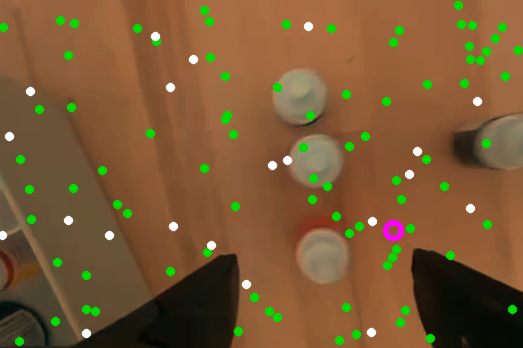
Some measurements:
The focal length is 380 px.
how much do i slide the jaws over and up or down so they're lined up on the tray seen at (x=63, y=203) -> left: 88 millimeters, up: 8 millimeters
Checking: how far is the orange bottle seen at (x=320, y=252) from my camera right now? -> 122 millimeters
